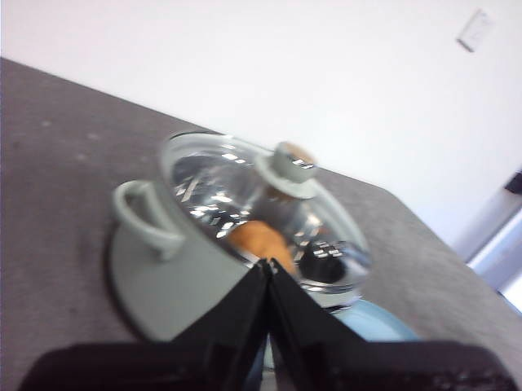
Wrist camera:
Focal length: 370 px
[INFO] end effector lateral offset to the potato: 7 mm left.
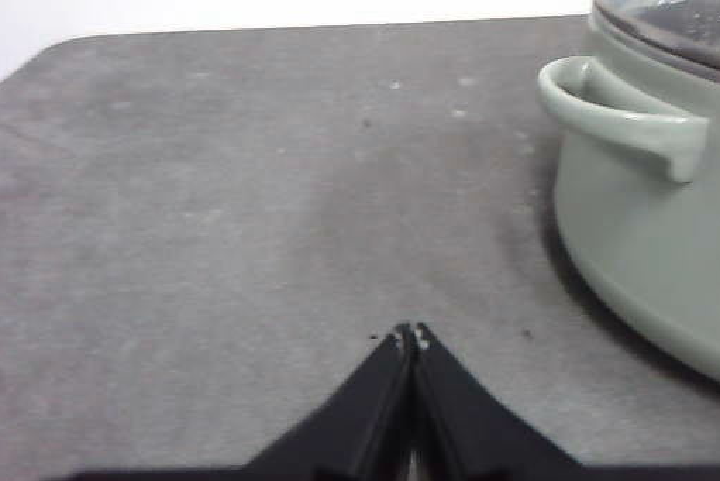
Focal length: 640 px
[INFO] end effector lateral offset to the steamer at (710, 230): 106 mm right.
